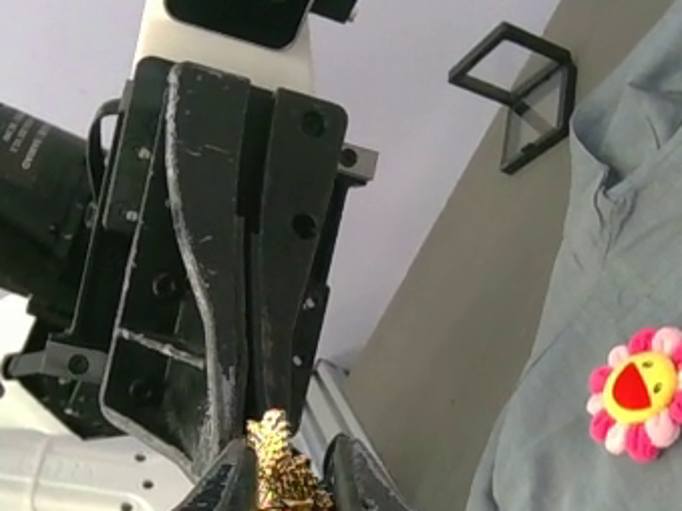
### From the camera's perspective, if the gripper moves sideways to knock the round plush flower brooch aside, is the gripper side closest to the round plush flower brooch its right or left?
right

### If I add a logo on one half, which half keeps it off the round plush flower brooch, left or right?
left

